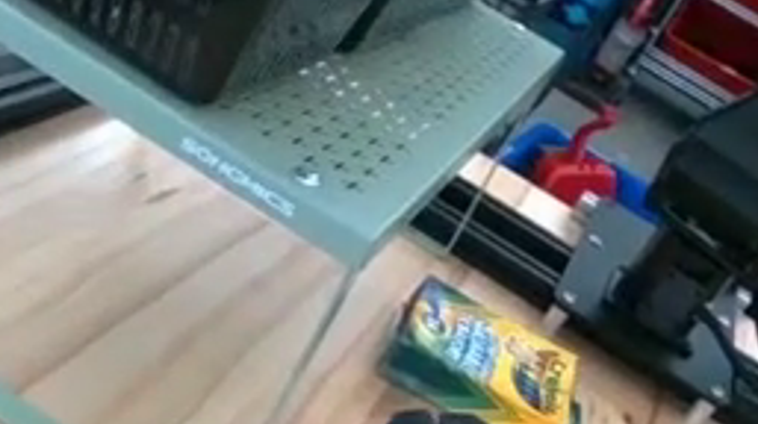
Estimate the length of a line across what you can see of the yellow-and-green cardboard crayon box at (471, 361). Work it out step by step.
Real size ~ 10.0 cm
Edges: (400, 324), (570, 412)
Apparent size = sqrt((570 - 400)**2 + (412 - 324)**2) = 191 px
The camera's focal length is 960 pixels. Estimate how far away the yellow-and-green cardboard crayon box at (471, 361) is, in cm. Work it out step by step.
Distance = focal length * real size / apparent size = 960 * 10.0 / 191 = 50.3 cm
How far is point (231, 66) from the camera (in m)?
0.284
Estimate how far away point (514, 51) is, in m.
0.500
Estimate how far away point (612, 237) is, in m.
0.693
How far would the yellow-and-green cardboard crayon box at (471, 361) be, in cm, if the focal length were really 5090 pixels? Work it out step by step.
Distance = focal length * real size / apparent size = 5090 * 10.0 / 191 = 266.5 cm
